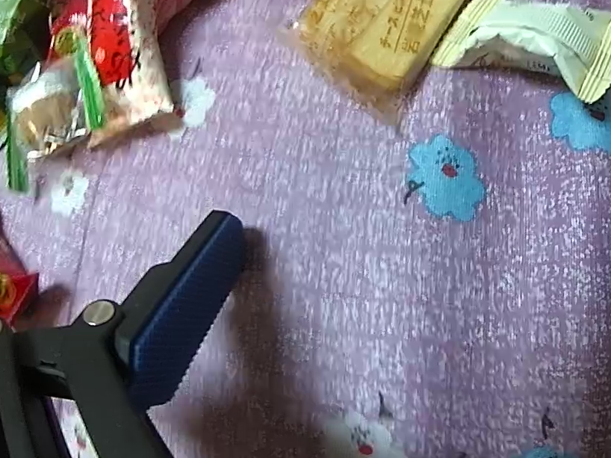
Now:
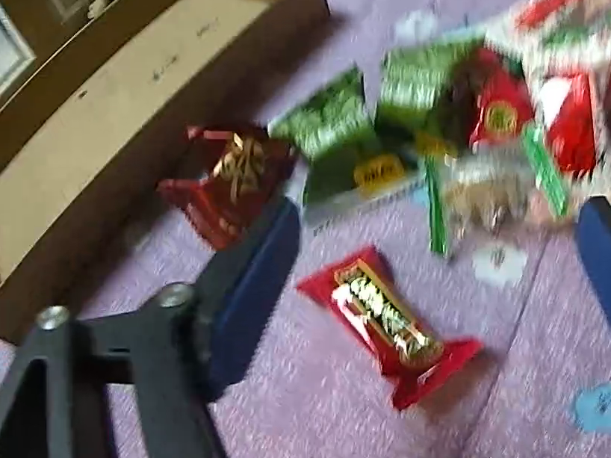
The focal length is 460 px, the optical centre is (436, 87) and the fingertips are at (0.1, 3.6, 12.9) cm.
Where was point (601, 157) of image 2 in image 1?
[137, 57]
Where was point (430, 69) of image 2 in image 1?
[10, 7]
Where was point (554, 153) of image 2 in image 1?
[96, 64]
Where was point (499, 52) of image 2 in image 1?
out of view
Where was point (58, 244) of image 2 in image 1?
out of view
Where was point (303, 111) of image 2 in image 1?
out of view
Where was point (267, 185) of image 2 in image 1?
out of view
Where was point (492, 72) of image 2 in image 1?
out of view
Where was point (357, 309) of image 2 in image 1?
out of view
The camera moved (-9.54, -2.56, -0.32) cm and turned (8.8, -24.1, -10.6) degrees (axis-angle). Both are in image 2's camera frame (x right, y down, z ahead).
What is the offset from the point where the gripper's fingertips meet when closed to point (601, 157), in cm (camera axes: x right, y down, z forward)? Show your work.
Match in image 1: (137, 57)
Lens distortion: too large to triangulate
Depth ≈ 15.8 cm
Right of the camera ≈ 6.0 cm
Down from the camera ≈ 2.5 cm
From the fingertips = (right, down, depth) - fingertips = (6.0, 2.5, 15.8) - (0.1, 3.6, 12.9) = (5.9, -1.1, 2.9) cm
Is that point where the fingertips would close? no
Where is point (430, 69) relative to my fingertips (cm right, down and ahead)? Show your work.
Match in image 1: (10, 7)
Lens distortion: too large to triangulate
Depth ≈ 18.4 cm
Right of the camera = (x - centre x) × depth / focal length = (430 - 436) × 18.4 / 460 = -0.2 cm
Down from the camera = (y - centre y) × depth / focal length = (69 - 87) × 18.4 / 460 = -0.7 cm
From the fingertips = (right, down, depth) - fingertips = (-0.2, -0.7, 18.4) - (0.1, 3.6, 12.9) = (-0.3, -4.3, 5.5) cm
Is that point where the fingertips would close? no
